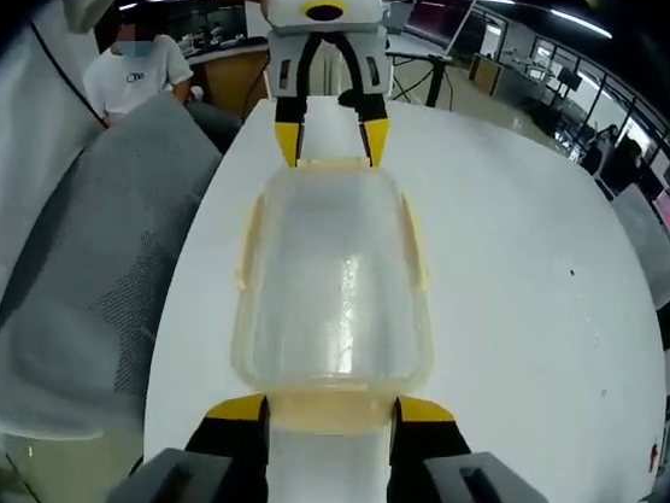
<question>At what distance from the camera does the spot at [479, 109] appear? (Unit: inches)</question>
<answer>104.8 inches from the camera.</answer>
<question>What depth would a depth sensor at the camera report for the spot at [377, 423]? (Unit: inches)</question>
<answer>Its depth is about 4.0 inches.</answer>
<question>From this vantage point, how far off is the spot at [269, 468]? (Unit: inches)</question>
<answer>About 6.0 inches.</answer>
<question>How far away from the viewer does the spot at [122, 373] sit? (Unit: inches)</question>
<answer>Roughly 6.8 inches.</answer>
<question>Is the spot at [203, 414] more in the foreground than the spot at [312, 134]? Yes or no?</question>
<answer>yes</answer>
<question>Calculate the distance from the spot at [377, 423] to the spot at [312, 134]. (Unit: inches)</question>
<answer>The distance is about 17.8 inches.</answer>
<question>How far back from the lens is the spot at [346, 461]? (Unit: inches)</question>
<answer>It's roughly 6.3 inches from the lens.</answer>
